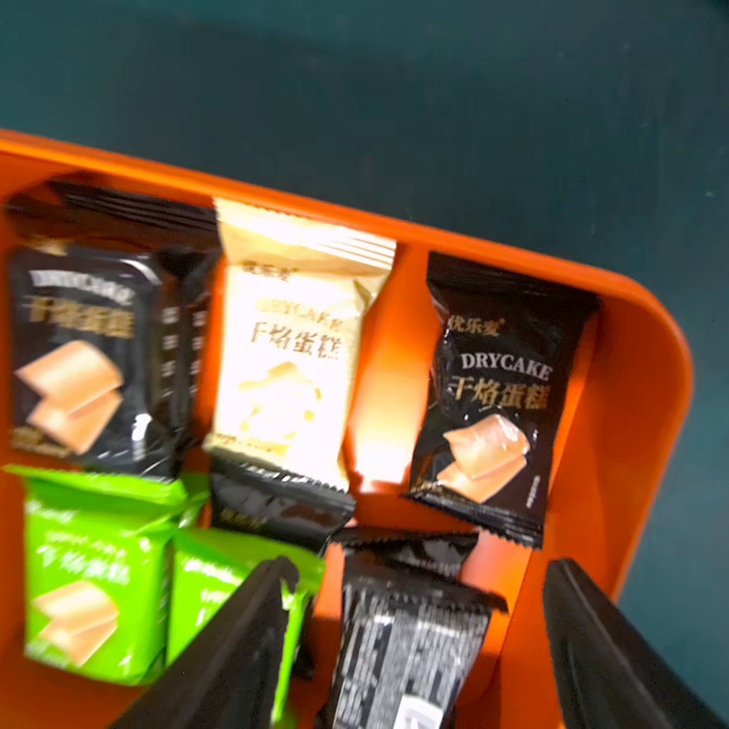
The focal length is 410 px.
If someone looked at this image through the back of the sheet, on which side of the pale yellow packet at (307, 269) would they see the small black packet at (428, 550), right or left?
left

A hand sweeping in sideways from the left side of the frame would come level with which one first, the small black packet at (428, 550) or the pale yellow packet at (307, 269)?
the pale yellow packet

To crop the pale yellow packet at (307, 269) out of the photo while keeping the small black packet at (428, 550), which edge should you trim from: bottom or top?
top

